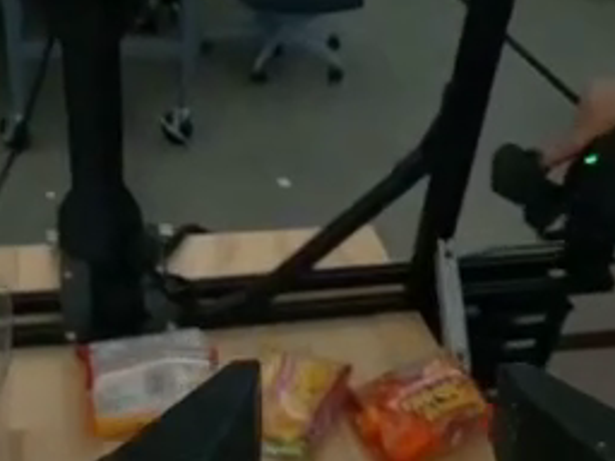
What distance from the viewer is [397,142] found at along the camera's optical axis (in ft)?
10.600

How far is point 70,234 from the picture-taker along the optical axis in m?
0.788

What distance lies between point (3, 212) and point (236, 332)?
6.150 ft

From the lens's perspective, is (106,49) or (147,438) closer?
(147,438)

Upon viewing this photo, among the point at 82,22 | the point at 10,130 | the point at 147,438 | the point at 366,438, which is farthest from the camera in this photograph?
the point at 10,130

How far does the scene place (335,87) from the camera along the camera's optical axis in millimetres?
3613

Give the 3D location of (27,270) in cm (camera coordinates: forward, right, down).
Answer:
(95.7, -34.3, 4.9)

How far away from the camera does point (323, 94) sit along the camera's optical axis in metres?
3.526

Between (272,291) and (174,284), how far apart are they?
0.376ft

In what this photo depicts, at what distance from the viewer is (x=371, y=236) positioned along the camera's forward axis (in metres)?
1.092

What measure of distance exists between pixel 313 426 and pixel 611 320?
1982mm

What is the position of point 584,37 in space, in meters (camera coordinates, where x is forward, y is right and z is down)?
(4.470, 1.590, -1.105)

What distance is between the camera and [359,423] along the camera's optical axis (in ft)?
2.584

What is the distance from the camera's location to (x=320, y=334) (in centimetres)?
91.7

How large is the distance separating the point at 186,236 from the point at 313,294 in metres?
0.200

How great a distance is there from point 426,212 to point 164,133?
229.5 centimetres

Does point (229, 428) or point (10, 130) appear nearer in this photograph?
point (229, 428)

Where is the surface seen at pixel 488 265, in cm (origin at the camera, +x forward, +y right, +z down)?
(104.1, 24.4, 4.7)

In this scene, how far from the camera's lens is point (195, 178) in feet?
9.237

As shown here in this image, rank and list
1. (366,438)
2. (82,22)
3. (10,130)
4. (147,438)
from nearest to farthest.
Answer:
(147,438)
(82,22)
(366,438)
(10,130)

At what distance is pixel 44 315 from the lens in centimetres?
88.6

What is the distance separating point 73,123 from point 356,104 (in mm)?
2844
